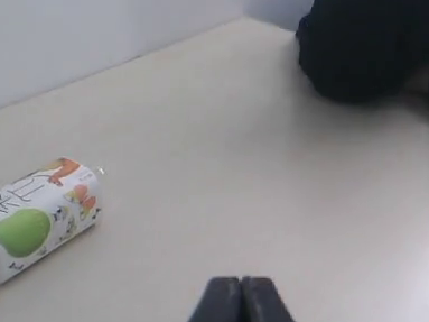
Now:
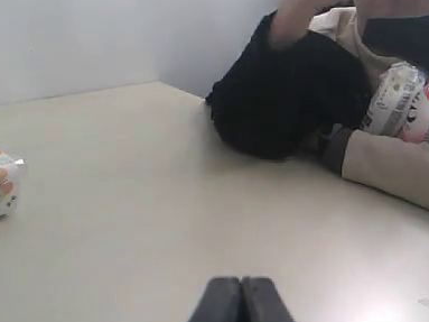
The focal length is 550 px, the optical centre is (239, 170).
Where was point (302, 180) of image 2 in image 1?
[409, 136]
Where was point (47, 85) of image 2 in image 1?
[129, 46]
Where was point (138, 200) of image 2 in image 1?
[225, 188]
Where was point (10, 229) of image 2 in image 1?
[98, 243]
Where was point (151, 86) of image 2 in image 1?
[238, 24]
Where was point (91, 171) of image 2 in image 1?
[176, 153]
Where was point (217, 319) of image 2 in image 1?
on the gripper
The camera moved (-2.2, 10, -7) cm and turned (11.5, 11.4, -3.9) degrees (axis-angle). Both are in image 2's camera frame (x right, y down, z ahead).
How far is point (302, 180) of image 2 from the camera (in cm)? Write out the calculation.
In image 1: (409, 136)
Lens distortion: small
With the camera's turn undone = (409, 136) rotated by (-11.5, -11.4, 3.9) degrees = (294, 254)
Disparity in y = 254 - 180 = 74 px
Pixels from centre = 254 - 170 = 84 px
Depth = (focal length * move down - pixels from centre * move ahead) / disparity = (550 * 10 - 84 * (-7)) / 74 = (5500 - (-588)) / 74 = 6088 / 74 = 82.3 cm
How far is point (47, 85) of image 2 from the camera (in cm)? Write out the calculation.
In image 1: (129, 46)
Lens distortion: small
With the camera's turn undone = (129, 46) rotated by (-11.5, -11.4, 3.9) degrees = (19, 144)
Disparity in y = 144 - 85 = 59 px
Pixels from centre = 144 - 170 = -26 px
Depth = (focal length * move down - pixels from centre * move ahead) / disparity = (550 * 10 - (-26) * (-7)) / 59 = (5500 - 182) / 59 = 5318 / 59 = 90.1 cm
